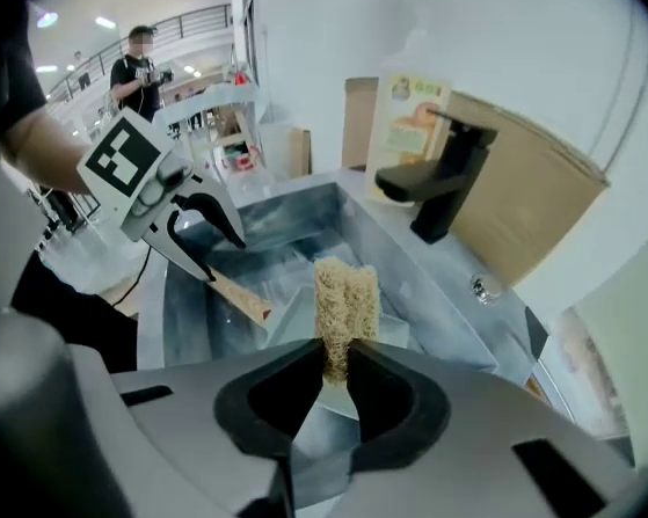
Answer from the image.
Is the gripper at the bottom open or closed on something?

Closed on something

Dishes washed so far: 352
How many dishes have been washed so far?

So far, 352 dishes have been washed.

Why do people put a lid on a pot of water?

A lid traps heat, so the water boils faster.

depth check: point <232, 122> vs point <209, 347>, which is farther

point <232, 122>

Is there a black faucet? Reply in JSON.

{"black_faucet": true}

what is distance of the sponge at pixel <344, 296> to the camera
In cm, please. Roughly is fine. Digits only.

11

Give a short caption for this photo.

Grippers working over a sink

